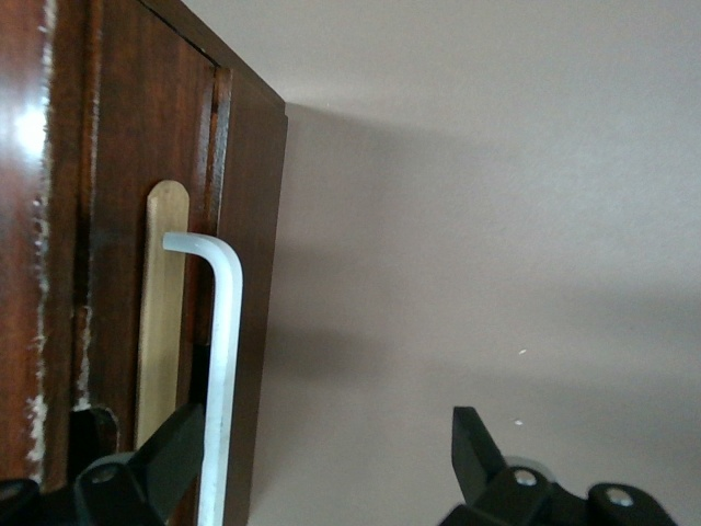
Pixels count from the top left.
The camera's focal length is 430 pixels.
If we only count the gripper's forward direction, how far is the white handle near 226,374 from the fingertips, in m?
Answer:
0.012 m.
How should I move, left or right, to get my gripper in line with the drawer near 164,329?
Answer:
Left.
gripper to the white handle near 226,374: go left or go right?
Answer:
Left.
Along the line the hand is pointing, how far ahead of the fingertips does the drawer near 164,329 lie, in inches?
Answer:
0.7 in.
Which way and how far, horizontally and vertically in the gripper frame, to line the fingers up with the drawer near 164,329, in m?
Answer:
0.069 m left / 0.035 m up.
